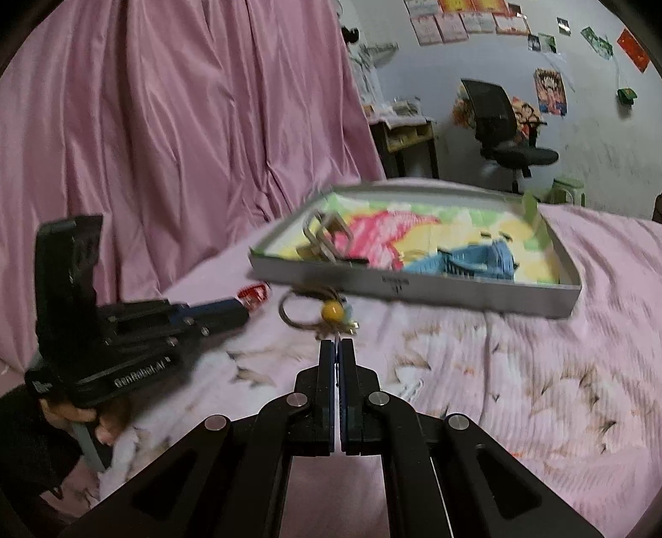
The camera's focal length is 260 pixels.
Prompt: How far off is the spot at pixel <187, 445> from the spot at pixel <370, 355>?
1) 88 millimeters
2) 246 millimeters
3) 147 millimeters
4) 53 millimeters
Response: 3

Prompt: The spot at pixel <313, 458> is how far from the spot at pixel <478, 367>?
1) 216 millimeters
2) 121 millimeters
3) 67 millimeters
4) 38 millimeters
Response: 2

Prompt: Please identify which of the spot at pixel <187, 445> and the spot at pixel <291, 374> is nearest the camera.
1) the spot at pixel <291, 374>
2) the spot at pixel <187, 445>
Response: 2

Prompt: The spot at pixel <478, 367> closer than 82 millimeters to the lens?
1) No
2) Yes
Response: 1

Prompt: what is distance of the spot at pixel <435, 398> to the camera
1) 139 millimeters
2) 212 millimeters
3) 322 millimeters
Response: 1

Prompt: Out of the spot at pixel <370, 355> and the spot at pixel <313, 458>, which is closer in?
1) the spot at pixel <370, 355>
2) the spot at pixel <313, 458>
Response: 2

